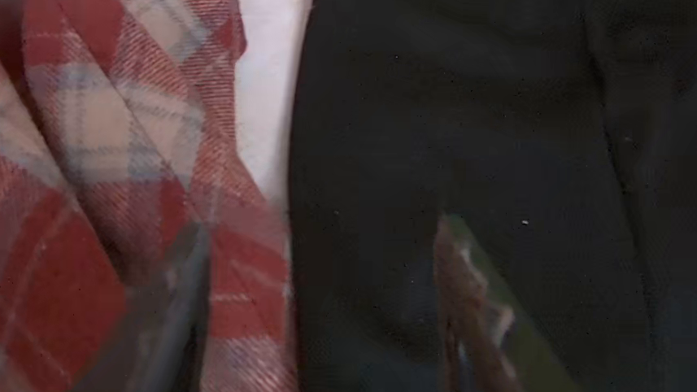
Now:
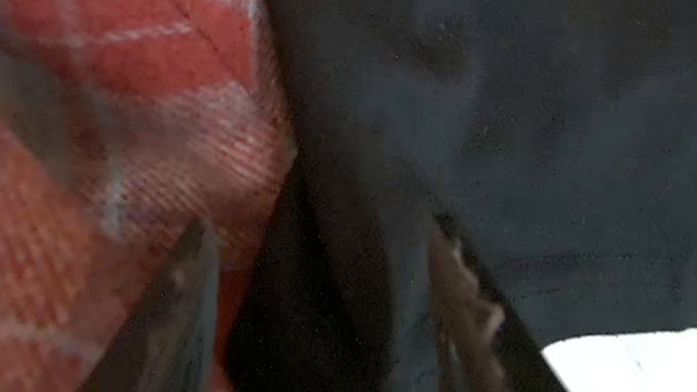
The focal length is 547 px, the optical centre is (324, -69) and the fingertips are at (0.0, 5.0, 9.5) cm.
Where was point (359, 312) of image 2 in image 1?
out of view
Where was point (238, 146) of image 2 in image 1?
[268, 381]
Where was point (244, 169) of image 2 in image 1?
out of view
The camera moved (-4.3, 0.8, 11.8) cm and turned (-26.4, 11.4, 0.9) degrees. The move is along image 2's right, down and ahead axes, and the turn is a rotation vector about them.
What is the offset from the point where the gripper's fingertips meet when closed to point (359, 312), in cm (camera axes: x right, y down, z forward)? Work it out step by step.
Same point in image 1: out of view, so can't triangulate
Estimated depth ≈ 11.5 cm
Right of the camera ≈ 0.8 cm
Down from the camera ≈ 7.5 cm
From the fingertips = (right, down, depth) - fingertips = (0.8, 7.5, 11.5) - (0.0, 5.0, 9.5) = (0.8, 2.5, 2.0) cm
Is that point where the fingertips would close? no
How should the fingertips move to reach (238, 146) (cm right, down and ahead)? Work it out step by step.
Same point in image 1: (268, 381)
Lens distortion: small, but non-square pixels can throw off triangulation
Estimated depth ≈ 11.2 cm
Right of the camera ≈ -1.8 cm
Down from the camera ≈ 4.1 cm
From the fingertips = (right, down, depth) - fingertips = (-1.8, 4.1, 11.2) - (0.0, 5.0, 9.5) = (-1.8, -0.9, 1.7) cm
Is that point where the fingertips would close? no
